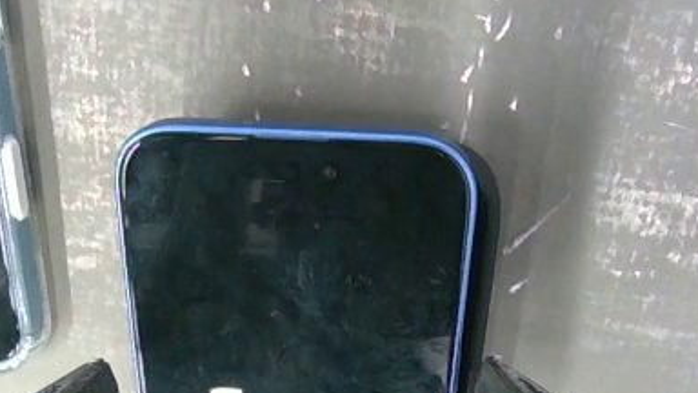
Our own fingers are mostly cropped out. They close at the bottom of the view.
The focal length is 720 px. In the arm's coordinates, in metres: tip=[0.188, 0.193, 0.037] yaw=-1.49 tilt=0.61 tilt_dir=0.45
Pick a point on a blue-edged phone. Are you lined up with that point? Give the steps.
Blue-edged phone: pixel (297, 384)
Spot straight below the gripper: (296, 377)
Offset right in the image ≈ 0.000 m
Offset up in the image ≈ -0.002 m
Image right, in the arm's axes = (cos(yaw), sin(yaw)) = (cos(-1.49), sin(-1.49)) = (0.081, -0.997)
Image up, in the arm's axes = (-sin(yaw), cos(yaw)) = (0.997, 0.081)
Move = offset right · image right + offset up · image up = 0.000 · (0.081, -0.997) + (-0.002) · (0.997, 0.081) = (-0.002, 0.000) m
Target = tip + move = (0.188, 0.193) + (-0.002, 0.000) = (0.186, 0.193) m
Length of the move = √((-0.002)² + 0.000²) = 0.002 m
Lined up (within 0.02 m)? 0.002 < 0.02, so yes
